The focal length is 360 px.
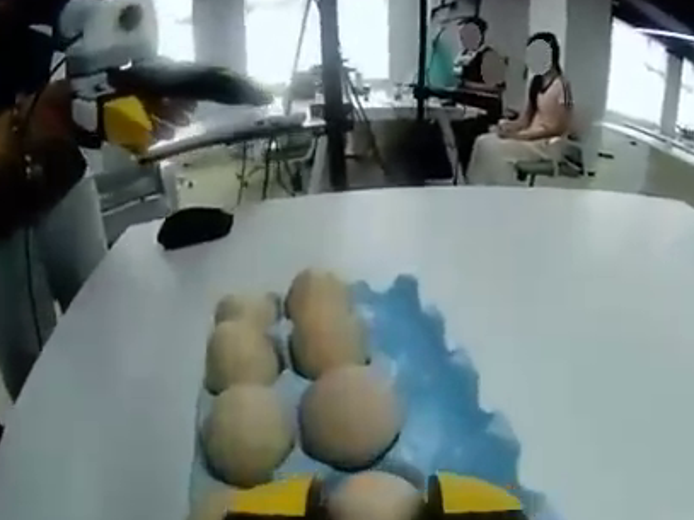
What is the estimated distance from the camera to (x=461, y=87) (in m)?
1.655

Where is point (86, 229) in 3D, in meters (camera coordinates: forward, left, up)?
(0.617, 0.556, 0.086)

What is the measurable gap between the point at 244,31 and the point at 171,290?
171.67 inches

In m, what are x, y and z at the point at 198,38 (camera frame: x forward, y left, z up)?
(3.446, 1.799, 2.711)

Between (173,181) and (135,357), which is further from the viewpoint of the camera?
(173,181)

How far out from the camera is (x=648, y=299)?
10.68 inches

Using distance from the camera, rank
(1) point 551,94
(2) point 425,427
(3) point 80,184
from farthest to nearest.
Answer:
(1) point 551,94 → (3) point 80,184 → (2) point 425,427

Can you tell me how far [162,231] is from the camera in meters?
0.405

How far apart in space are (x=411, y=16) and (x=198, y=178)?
314.7 cm

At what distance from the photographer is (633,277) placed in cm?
30.7

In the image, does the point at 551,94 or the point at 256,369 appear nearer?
the point at 256,369

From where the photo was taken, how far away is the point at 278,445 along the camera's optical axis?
0.130 m

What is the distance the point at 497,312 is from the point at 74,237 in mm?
759

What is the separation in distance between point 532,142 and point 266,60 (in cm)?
326.5

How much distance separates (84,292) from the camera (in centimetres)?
33.7

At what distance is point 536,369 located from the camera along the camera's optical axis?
212 mm

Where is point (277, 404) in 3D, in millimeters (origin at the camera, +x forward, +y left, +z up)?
(145, 31, -62)

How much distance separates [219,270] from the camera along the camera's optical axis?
0.351m

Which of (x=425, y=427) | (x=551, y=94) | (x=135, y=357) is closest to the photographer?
(x=425, y=427)

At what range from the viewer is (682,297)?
0.269m

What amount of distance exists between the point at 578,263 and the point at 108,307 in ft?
1.635

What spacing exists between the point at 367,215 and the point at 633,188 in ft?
9.498

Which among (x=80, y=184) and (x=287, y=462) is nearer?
(x=287, y=462)
